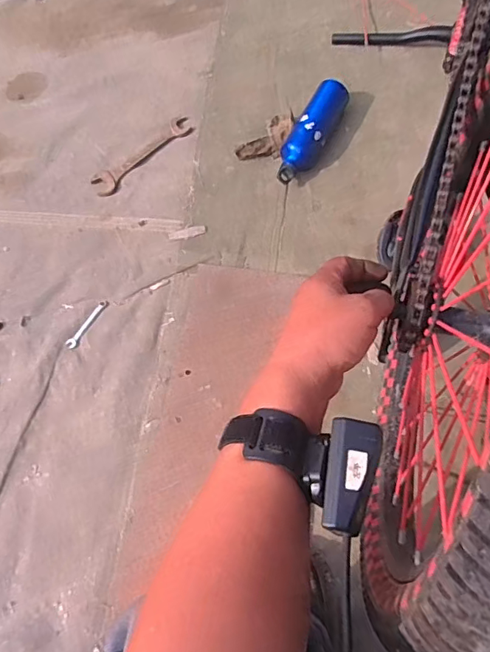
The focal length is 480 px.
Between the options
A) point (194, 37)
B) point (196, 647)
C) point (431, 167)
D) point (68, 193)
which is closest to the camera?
point (196, 647)

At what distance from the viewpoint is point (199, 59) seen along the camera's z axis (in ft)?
3.744

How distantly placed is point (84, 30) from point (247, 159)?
58.9 centimetres

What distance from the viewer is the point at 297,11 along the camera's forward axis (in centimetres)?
117.5

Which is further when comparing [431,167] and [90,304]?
[90,304]

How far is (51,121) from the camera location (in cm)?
110.6

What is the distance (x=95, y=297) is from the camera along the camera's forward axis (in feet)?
3.077

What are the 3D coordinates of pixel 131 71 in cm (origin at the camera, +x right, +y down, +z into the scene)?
(-26.6, -59.8, 113.5)

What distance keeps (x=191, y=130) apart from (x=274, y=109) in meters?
0.187

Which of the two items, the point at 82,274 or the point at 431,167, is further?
the point at 82,274

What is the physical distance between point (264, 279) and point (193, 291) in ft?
0.442

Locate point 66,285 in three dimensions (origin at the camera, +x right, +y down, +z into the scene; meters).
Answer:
(-0.351, -0.080, 0.951)

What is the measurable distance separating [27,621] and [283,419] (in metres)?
0.686

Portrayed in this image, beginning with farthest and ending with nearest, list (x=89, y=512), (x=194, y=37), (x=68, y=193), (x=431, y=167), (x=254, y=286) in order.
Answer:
(x=194, y=37), (x=68, y=193), (x=254, y=286), (x=89, y=512), (x=431, y=167)

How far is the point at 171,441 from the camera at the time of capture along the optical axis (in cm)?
81.7

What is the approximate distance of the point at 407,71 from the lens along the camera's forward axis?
1.096m

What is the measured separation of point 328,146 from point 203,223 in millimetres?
305

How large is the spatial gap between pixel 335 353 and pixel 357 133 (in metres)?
0.825

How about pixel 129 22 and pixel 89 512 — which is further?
pixel 129 22

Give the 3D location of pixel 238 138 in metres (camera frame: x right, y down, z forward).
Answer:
(-0.015, -0.405, 1.040)

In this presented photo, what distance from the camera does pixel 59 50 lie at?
1.180 meters

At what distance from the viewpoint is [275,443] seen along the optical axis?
0.975ft

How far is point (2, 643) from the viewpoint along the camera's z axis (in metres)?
0.732
